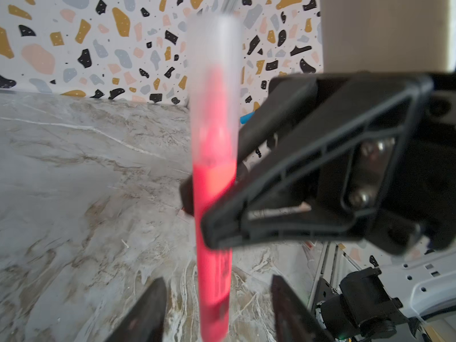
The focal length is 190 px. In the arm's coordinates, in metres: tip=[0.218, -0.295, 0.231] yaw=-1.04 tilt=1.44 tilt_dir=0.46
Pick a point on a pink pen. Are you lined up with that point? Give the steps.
Pink pen: pixel (213, 31)
Spot straight below the gripper: (221, 286)
Error right in the image ≈ -0.047 m
Error up in the image ≈ 0.013 m
Image right, in the arm's axes = (cos(yaw), sin(yaw)) = (cos(-1.04), sin(-1.04)) = (0.506, -0.862)
Image up, in the arm's axes = (-sin(yaw), cos(yaw)) = (0.862, 0.506)
Move = error right · image right + error up · image up = -0.047 · (0.506, -0.862) + 0.013 · (0.862, 0.506) = (-0.013, 0.047) m
Goal = tip + move = (0.218, -0.295) + (-0.013, 0.047) = (0.205, -0.248) m
Distance to move = √((-0.013)² + 0.047²) = 0.049 m
Lined up (within 0.02 m)? 0.049 ≥ 0.02, so no
